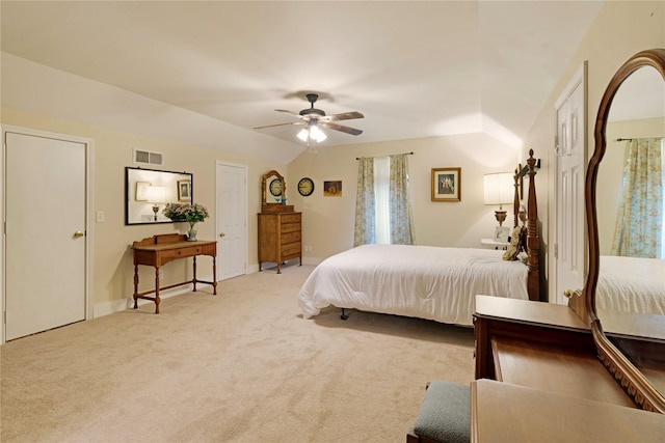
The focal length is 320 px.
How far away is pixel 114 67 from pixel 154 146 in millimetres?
1520

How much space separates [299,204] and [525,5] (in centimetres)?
547

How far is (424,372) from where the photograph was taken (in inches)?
93.1

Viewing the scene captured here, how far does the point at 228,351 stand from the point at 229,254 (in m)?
2.96

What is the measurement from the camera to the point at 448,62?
2727 mm

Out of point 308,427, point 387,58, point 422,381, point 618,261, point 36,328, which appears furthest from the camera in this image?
point 36,328

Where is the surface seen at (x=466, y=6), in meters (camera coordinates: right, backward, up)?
(0.81, -1.95, 1.31)

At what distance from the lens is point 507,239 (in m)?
4.39

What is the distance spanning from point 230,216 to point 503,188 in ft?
14.2

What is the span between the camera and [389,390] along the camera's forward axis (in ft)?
7.04

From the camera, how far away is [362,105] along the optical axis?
3922 millimetres

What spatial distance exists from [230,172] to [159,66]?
2.77m

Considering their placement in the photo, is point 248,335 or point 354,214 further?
point 354,214

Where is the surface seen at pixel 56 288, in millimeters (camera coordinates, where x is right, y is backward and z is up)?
(-2825, -3283, -692)

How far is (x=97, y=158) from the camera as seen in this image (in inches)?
141

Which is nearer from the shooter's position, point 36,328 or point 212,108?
point 36,328

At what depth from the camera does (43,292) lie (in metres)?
3.19

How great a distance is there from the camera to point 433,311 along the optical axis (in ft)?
9.84

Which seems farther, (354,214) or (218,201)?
(354,214)

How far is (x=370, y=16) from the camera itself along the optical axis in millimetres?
2057

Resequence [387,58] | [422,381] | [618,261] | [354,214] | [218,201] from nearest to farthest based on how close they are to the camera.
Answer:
[618,261]
[422,381]
[387,58]
[218,201]
[354,214]

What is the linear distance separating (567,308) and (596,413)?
35.6 inches

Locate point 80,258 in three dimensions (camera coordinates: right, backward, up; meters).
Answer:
(-2.73, -3.47, -0.41)
